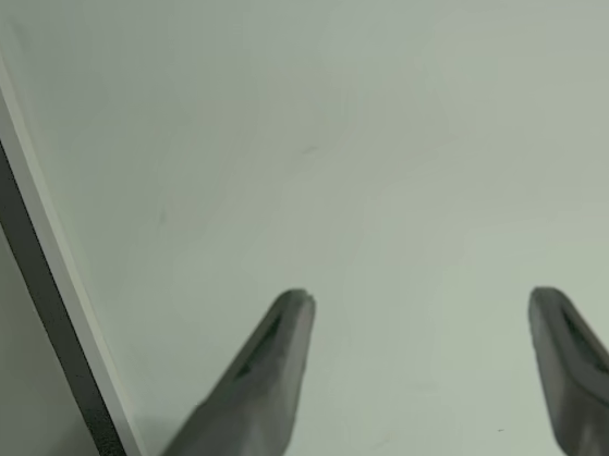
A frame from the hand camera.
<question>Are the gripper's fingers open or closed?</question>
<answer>Open, spread apart</answer>
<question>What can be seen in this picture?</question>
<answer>Two grey gripper fingers, a large plain pale surface with a few faint marks, and a pale edge with a dark strip at the left.</answer>
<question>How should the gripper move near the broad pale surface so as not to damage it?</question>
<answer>Slowly and gently, without scraping it</answer>
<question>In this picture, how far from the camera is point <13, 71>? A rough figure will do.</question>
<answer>24 inches</answer>
